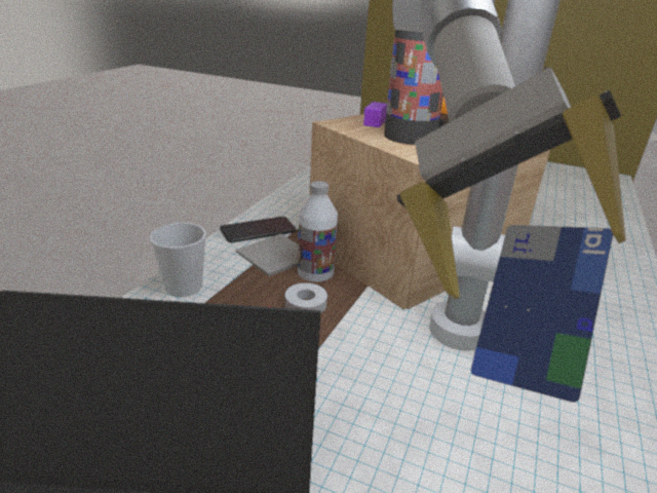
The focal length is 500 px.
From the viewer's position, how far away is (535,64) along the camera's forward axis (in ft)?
1.838

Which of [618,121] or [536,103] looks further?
[618,121]

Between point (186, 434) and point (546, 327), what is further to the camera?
point (186, 434)

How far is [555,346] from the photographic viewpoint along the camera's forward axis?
0.238 metres

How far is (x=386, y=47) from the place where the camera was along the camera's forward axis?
5.278 ft

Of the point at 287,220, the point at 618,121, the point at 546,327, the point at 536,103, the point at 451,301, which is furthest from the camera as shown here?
the point at 618,121

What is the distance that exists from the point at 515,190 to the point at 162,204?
87.95 inches

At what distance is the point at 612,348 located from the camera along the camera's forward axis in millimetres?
773

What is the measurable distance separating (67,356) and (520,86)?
0.477m

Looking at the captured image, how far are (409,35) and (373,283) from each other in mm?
405

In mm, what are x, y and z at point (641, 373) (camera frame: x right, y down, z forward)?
(456, 185, 727)

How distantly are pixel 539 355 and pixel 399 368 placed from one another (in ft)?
1.588

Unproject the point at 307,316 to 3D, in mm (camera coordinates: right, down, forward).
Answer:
(-21, 70, 498)

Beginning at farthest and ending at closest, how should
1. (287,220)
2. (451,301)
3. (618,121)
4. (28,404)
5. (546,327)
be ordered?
(618,121) > (287,220) > (451,301) > (28,404) > (546,327)

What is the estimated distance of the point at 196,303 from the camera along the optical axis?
1.638 feet

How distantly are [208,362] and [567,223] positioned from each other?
968mm

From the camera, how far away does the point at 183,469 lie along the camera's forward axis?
51.0 cm

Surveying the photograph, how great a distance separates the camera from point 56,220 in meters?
2.521

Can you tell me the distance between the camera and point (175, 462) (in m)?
0.509

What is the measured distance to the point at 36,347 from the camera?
0.502 metres

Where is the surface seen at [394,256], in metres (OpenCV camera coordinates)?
(0.108, 0.016, 0.813)

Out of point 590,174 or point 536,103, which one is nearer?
point 590,174

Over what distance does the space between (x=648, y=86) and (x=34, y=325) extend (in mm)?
1556
